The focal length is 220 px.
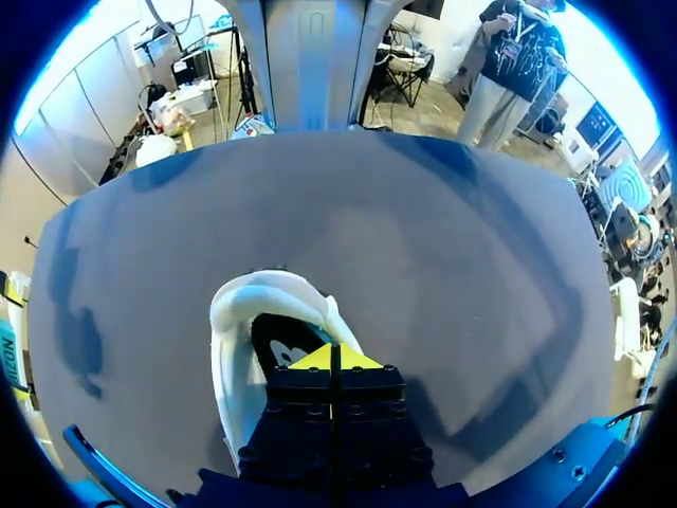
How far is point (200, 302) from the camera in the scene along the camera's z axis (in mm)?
189

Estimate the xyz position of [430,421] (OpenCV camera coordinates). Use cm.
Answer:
(9.1, 15.9, 16.2)

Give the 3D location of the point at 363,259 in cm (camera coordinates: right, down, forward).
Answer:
(2.6, 0.1, 21.8)

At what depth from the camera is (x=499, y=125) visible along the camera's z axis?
0.95 m

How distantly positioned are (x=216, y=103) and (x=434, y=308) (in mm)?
2346

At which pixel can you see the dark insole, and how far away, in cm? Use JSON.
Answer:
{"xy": [277, 347], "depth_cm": 10.6}

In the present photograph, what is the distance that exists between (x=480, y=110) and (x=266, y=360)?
5.059ft

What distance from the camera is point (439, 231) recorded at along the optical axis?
0.780ft

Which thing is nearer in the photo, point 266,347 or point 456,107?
point 266,347

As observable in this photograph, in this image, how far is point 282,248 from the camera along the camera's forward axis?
0.707 feet

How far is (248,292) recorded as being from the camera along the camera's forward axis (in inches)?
3.39

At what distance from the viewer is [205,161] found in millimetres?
253

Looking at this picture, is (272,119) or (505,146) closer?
(272,119)

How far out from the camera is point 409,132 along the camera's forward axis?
1.46 meters

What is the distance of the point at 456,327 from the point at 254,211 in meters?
0.25

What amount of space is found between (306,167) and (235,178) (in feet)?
0.29

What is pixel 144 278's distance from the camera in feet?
0.62

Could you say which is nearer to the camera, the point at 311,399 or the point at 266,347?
the point at 311,399
